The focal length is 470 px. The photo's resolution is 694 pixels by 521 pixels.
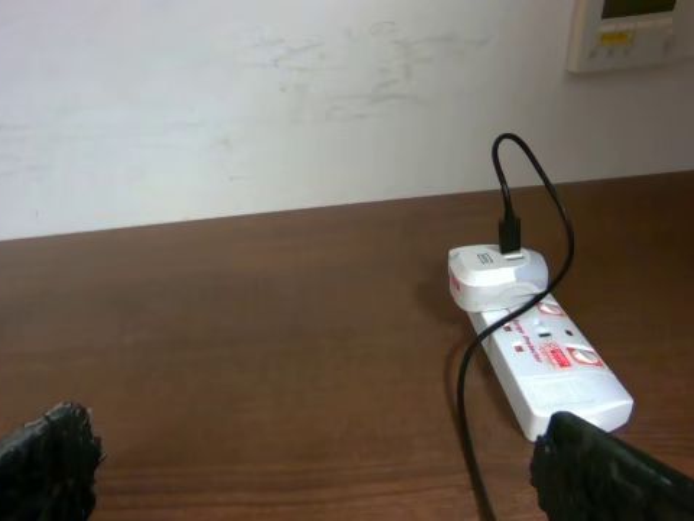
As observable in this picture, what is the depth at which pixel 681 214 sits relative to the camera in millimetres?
534

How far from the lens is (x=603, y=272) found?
0.444m

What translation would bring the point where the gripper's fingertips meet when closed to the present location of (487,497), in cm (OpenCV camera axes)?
(8.2, 9.4, 16.5)

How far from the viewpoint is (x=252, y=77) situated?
539mm

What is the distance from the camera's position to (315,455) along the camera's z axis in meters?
0.290

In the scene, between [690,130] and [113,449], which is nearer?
[113,449]

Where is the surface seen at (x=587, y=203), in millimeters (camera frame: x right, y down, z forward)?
(289, -69, 578)

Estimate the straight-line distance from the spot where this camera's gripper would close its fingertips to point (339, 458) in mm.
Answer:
210

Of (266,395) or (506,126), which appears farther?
(506,126)

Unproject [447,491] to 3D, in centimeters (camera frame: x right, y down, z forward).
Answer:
(5.6, 12.9, 26.4)

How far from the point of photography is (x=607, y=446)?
7.7 centimetres

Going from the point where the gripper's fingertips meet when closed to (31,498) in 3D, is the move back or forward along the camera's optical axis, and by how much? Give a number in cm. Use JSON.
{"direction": "back", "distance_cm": 2.1}

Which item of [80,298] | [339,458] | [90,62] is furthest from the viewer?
[90,62]

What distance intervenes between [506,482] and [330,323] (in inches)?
7.36

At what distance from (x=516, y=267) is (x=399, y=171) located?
28.7 centimetres

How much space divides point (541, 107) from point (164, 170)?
474 millimetres

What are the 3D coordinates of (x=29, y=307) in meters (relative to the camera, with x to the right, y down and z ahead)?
(-0.325, 0.048, 0.461)

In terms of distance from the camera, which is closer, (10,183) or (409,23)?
(409,23)

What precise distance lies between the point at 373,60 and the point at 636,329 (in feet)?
1.255

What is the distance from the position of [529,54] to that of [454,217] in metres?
0.207

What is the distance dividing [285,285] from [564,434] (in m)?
0.387

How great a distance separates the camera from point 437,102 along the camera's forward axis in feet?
1.873

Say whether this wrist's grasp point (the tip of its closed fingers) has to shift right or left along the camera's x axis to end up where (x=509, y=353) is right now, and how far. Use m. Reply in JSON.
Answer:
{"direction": "right", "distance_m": 0.114}

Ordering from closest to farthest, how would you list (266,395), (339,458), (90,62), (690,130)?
(339,458), (266,395), (90,62), (690,130)

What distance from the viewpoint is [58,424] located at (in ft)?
0.264

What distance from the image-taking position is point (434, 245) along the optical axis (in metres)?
0.513

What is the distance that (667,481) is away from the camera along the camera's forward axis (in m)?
0.067
